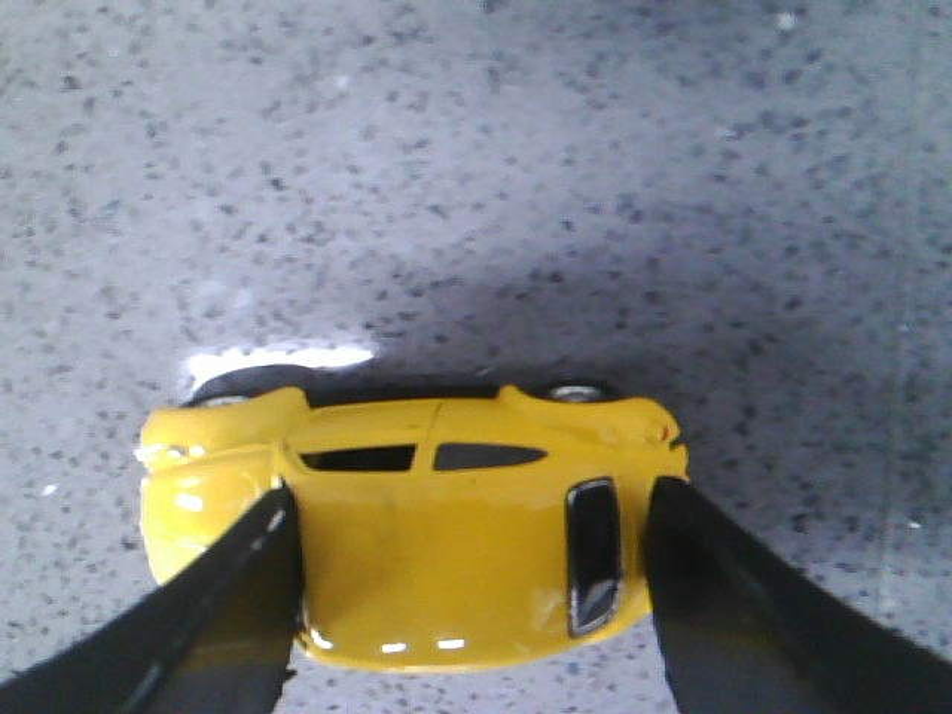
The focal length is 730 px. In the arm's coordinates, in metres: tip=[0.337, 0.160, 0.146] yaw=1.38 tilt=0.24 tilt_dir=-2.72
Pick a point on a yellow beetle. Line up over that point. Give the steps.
Yellow beetle: at (470, 527)
Going straight down, the gripper lands at: (490, 540)
Offset right in the picture ~ -0.003 m
Offset up in the picture ~ 0.004 m
Picture right, in the arm's axes = (cos(yaw), sin(yaw)) = (cos(1.38), sin(1.38)) = (0.190, 0.982)
Picture up, in the arm's axes = (-sin(yaw), cos(yaw)) = (-0.982, 0.190)
Move = offset right * picture right + offset up * picture up = -0.003 * (0.190, 0.982) + 0.004 * (-0.982, 0.190) = (-0.004, -0.002) m
Goal = tip + move = (0.337, 0.160) + (-0.004, -0.002) = (0.333, 0.158) m
Distance to move = sqrt((-0.004)**2 + (-0.002)**2) = 0.004 m
Lined up before moving (within 0.02 m)? 0.004 < 0.02, so yes
